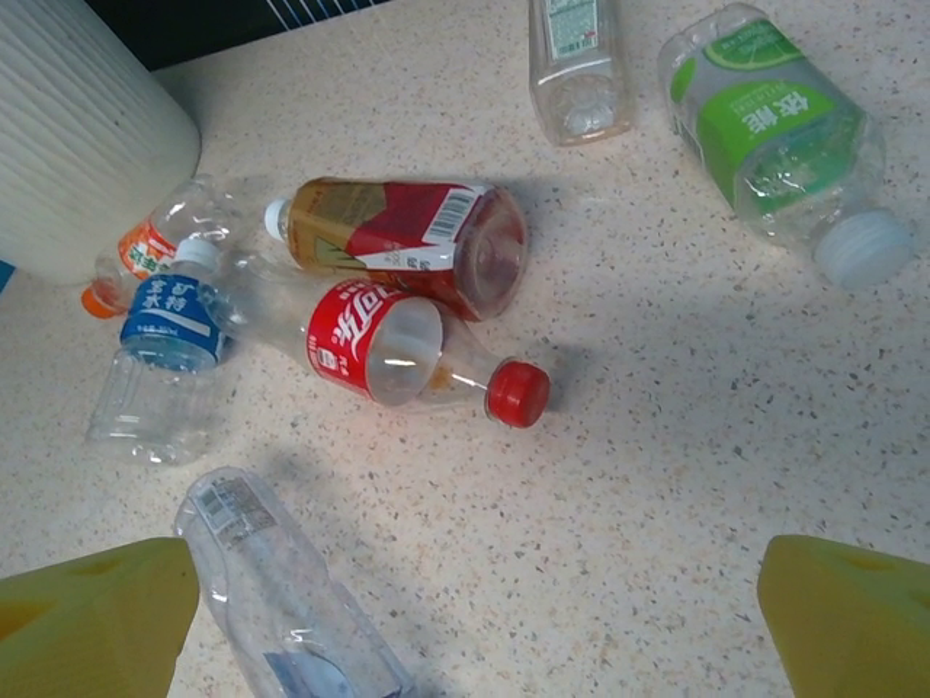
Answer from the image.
### After rotating the image a quarter turn to the right, would the bottle @ 789,149 sit above or below the red cap @ 518,391?
below

### If this photo were rotated 90 degrees counterclockwise, would the bottle @ 789,149 be below or above the red cap @ 518,391?
above

